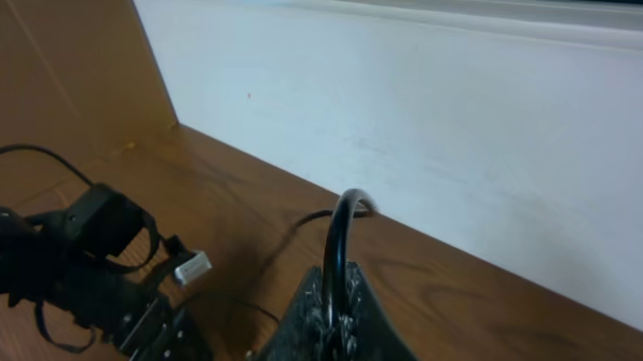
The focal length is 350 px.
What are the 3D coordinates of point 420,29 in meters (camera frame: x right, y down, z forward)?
(0.122, -0.187, 0.427)

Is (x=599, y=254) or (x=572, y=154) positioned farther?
(x=599, y=254)

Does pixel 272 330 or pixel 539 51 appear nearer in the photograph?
pixel 539 51

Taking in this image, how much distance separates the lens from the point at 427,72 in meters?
0.451

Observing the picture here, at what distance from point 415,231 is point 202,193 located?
45.0 cm

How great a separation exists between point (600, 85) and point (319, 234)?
1.481ft

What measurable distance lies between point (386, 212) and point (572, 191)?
0.299m

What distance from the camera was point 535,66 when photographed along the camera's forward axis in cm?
37.1

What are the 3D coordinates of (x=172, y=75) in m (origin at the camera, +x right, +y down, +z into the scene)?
(-0.382, -0.268, 0.892)

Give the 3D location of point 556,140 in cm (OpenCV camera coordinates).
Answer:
(27.2, -4.6, 39.9)

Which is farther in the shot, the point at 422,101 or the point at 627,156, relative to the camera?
the point at 422,101

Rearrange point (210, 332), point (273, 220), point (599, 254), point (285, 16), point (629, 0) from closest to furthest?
point (629, 0) < point (599, 254) < point (210, 332) < point (285, 16) < point (273, 220)

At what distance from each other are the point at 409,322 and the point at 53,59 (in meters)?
0.866

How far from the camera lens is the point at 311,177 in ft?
2.435

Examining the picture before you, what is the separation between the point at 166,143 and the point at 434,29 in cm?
75.5

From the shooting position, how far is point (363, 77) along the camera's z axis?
1.700ft

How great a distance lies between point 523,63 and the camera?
375 mm

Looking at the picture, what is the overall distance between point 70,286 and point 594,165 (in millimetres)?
568

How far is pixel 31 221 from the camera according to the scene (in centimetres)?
36.0

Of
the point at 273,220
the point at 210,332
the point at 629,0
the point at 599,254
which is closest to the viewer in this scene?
the point at 629,0

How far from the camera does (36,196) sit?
31.07 inches

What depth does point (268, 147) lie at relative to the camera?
782mm

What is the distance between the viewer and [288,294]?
548mm
